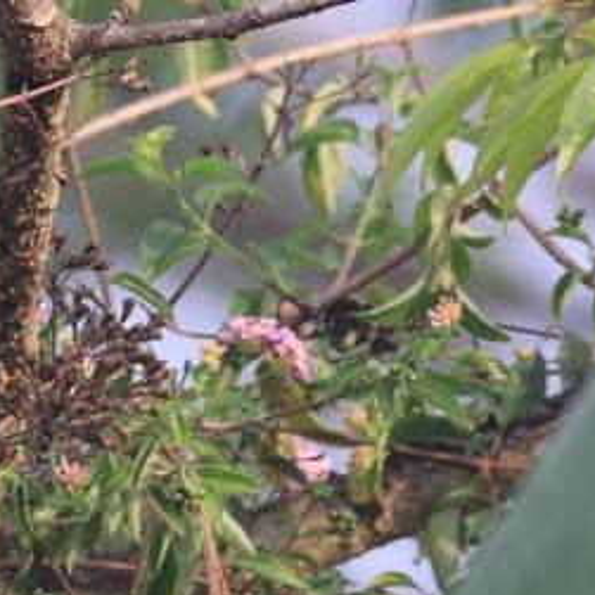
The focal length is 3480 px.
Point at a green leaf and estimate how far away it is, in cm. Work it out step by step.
Position in the image: (525, 131)
Edge pixels: (477, 188), (581, 62)
Apparent size = √((581 − 477)² + (188 − 62)²) = 163 px
Real size ≈ 10.0 cm
Distance from the camera = focal length × real size ÷ apparent size = 3480 × 10.0 ÷ 163 = 213.5 cm
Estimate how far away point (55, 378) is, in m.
2.028
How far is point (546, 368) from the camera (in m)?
2.378
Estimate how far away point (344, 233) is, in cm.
250.1
